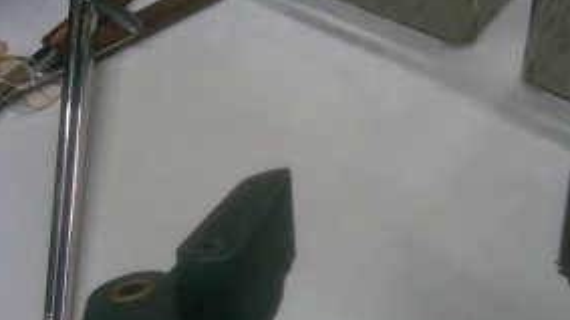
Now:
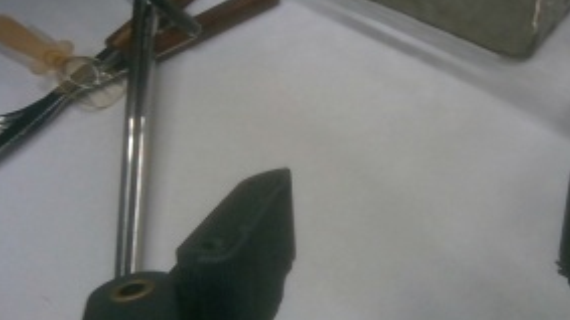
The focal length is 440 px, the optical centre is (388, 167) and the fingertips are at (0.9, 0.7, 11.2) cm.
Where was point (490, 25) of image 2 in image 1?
[431, 11]
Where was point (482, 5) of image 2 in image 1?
out of view
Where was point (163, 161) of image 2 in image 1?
[101, 161]
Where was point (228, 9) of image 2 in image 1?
[171, 3]
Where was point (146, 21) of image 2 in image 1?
[83, 18]
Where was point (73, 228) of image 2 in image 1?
[5, 233]
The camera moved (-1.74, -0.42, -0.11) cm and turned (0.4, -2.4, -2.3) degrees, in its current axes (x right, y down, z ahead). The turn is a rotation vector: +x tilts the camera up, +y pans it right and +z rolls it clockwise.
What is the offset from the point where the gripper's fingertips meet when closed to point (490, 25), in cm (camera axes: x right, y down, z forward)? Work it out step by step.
Same point in image 1: (431, 11)
Lens distortion: small
With the camera's turn undone = (431, 11) rotated by (-0.4, 2.4, 2.3) degrees = (456, 16)
Disparity in x = 456 - 490 = -34 px
Pixels from centre = 456 - 388 = 68 px
Depth = (focal length × move right - pixels from centre × move ahead) / disparity = (440 × (-1.74) - 68 × (-0.11)) / (-34) = (-765.6 - (-7.48)) / (-34) = -758.12 / (-34) = 22.3 cm
Right of the camera = (x - centre x) × depth / focal length = (490 - 388) × 22.3 / 440 = 5.2 cm
Down from the camera = (y - centre y) × depth / focal length = (25 - 167) × 22.3 / 440 = -7.2 cm
Offset = (right, down, depth) - fingertips = (5.2, -7.2, 22.3) - (0.9, 0.7, 11.2) = (4.3, -7.9, 11.1) cm
Would the fingertips close on that exact spot? no
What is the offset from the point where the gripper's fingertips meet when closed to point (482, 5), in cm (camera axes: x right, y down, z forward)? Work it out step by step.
Same point in image 1: out of view, so can't triangulate
Depth by eye ≈ 21.2 cm
Right of the camera = (x - centre x) × depth / focal length = (482 - 388) × 21.2 / 440 = 4.5 cm
Down from the camera = (y - centre y) × depth / focal length = (5 - 167) × 21.2 / 440 = -7.8 cm
Offset = (right, down, depth) - fingertips = (4.5, -7.8, 21.2) - (0.9, 0.7, 11.2) = (3.6, -8.5, 10.0) cm
Would the fingertips close on that exact spot? no
